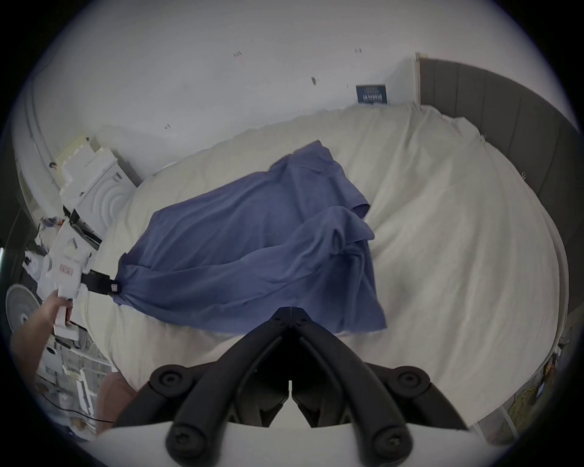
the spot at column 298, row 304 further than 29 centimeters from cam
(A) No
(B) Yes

A

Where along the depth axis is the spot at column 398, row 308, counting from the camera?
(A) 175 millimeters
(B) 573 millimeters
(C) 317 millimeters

A

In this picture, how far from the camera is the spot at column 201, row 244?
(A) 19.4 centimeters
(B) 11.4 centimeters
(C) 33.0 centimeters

C

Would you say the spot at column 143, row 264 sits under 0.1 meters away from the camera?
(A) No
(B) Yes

A

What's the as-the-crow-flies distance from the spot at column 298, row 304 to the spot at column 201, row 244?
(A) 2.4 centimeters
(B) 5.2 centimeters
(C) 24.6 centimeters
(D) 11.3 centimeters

C

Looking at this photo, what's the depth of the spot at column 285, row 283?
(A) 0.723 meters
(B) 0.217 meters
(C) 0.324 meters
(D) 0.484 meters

B

